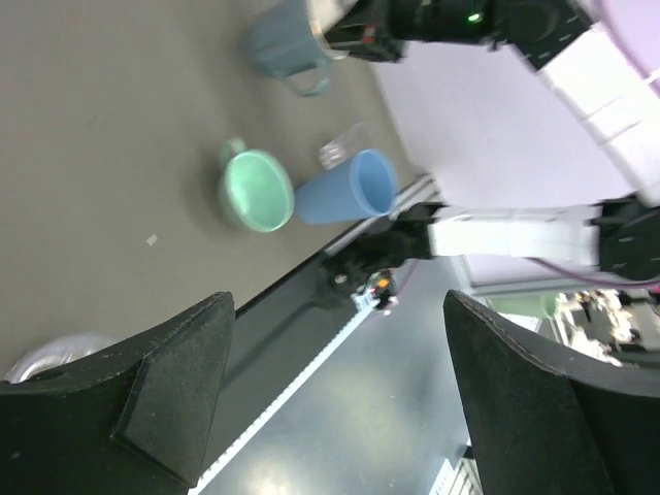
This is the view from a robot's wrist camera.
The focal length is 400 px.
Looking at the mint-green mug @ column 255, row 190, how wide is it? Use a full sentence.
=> The width of the mint-green mug @ column 255, row 190 is 8.9 centimeters.
